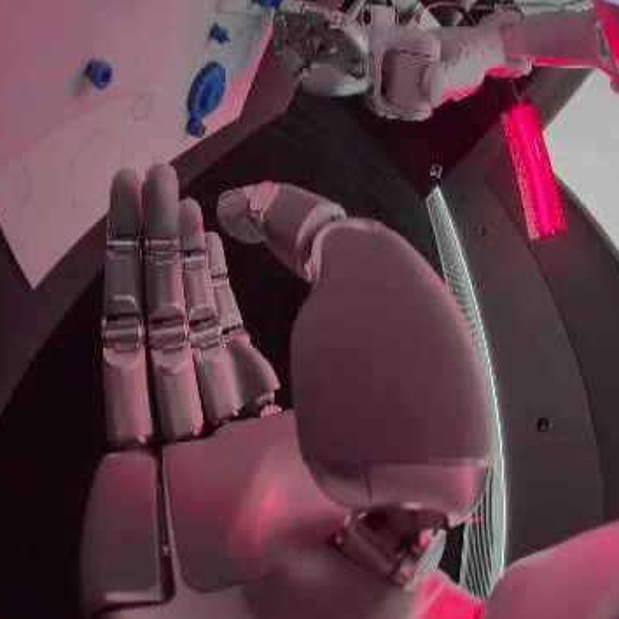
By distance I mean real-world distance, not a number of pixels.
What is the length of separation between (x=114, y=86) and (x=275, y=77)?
0.453 meters

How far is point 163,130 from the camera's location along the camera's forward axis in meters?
0.194

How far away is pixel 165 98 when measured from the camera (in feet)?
0.538

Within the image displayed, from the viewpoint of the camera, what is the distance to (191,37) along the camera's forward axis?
13.8cm

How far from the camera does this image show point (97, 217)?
167mm

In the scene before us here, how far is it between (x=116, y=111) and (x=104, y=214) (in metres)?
0.097

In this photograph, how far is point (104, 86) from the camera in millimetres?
77

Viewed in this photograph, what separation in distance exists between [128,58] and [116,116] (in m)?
0.042

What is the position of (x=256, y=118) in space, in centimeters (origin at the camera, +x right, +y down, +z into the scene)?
(-12.9, -38.9, 50.5)

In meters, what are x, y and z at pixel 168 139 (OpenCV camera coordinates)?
(-0.164, -0.159, 0.214)

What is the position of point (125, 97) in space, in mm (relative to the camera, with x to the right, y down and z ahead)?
(-145, -133, 117)

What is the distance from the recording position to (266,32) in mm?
251

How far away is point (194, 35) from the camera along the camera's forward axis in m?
0.140

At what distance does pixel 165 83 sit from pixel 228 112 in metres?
0.203

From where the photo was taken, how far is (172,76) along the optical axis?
152 mm

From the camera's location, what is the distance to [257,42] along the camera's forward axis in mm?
251

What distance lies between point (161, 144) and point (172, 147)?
2.9cm
